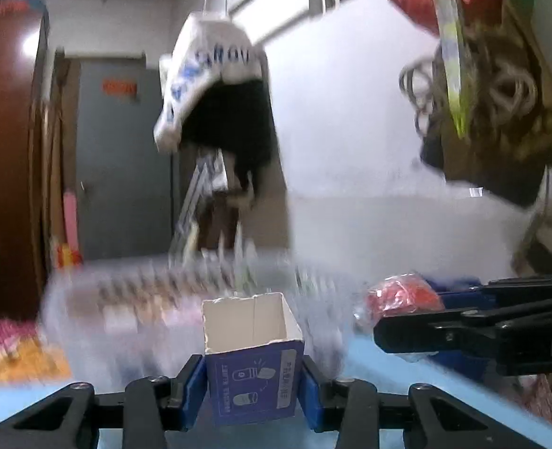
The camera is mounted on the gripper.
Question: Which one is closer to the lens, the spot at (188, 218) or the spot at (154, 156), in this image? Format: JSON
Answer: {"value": "spot at (188, 218)"}

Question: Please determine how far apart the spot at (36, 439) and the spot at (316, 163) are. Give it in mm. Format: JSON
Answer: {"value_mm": 1218}

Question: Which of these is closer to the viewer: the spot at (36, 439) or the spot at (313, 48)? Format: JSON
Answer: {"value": "spot at (36, 439)"}

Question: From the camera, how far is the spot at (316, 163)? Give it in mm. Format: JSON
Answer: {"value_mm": 1226}

